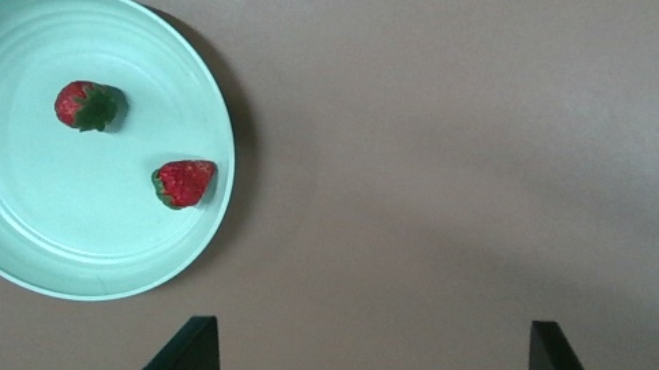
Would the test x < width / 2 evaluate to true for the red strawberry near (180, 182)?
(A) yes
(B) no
A

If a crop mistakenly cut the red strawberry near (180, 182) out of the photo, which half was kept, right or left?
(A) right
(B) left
A

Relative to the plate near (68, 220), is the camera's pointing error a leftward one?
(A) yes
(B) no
B

